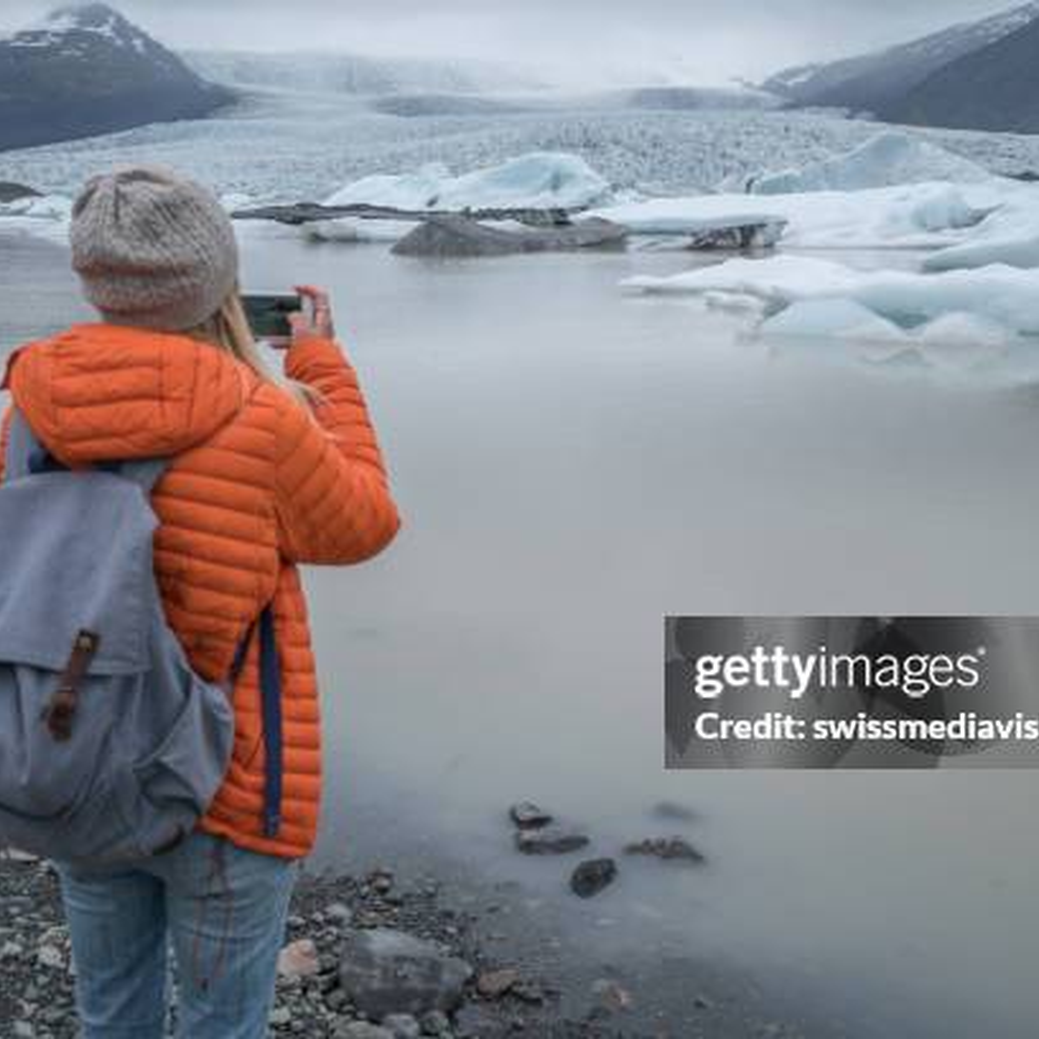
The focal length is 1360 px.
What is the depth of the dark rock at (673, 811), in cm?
230.3
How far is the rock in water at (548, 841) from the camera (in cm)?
219.7
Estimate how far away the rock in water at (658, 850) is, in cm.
218.0
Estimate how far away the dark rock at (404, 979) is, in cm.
178.2
